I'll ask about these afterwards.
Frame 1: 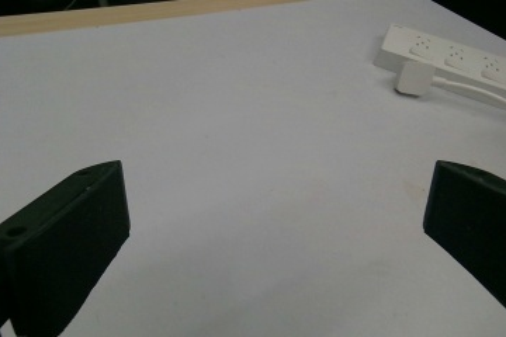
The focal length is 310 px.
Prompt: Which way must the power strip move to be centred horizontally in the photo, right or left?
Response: left

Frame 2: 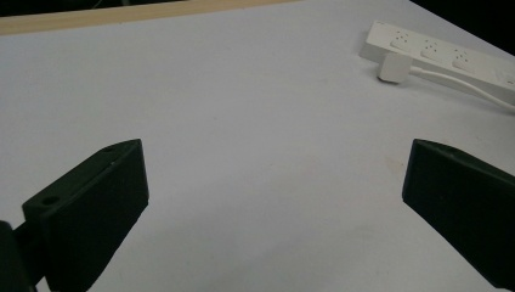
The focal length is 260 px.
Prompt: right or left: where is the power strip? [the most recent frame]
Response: right

